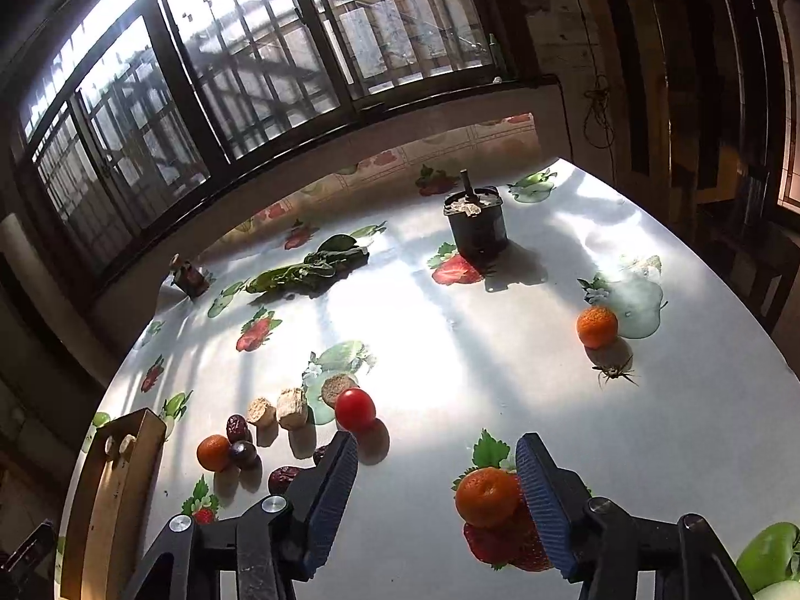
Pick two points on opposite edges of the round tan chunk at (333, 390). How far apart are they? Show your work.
Physical size: about 2.8 cm
Opposite edges: (323, 400), (349, 375)
Apparent size = sqrt((349 - 323)^2 + (400 - 375)^2) = 36 px
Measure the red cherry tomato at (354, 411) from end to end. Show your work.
Physical size: about 3.0 cm
Opposite edges: (346, 390), (362, 429)
Apparent size = sqrt((362 - 346)^2 + (429 - 390)^2) = 42 px
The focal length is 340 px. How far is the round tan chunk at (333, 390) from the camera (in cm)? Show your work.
Distance from the camera = focal length * physical size / apparent size = 340 * 2.8 / 36 = 26.4 cm
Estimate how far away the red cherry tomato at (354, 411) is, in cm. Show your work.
Distance from the camera = focal length * physical size / apparent size = 340 * 3.0 / 42 = 24.3 cm
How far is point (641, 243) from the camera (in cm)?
25.0
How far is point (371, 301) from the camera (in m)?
0.350
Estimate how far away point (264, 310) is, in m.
0.419
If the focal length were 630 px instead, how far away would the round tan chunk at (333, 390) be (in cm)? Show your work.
Distance from the camera = focal length * physical size / apparent size = 630 * 2.8 / 36 = 49.0 cm
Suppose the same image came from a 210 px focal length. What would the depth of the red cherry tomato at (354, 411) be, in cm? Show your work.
Distance from the camera = focal length * physical size / apparent size = 210 * 3.0 / 42 = 15.0 cm
